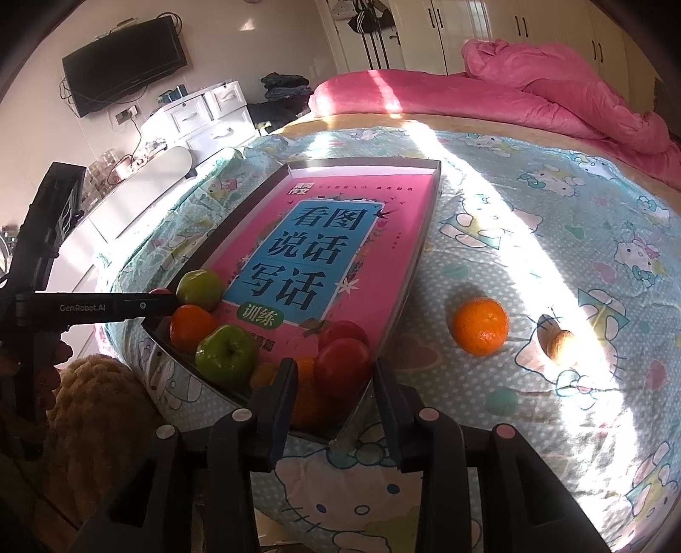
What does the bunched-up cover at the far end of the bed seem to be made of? It seems to be made of soft fabric.
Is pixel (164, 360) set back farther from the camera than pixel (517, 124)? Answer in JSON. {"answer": false}
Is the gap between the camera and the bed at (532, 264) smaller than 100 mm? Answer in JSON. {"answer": false}
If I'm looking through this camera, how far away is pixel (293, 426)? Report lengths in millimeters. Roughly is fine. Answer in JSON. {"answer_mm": 126}
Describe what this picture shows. A bedroom with a shallow box of fruit and a pink book on a bed, two more round items beside it, and black gripper arms in the foreground.
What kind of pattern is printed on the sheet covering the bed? The sheet has a pattern of white cartoon cats.
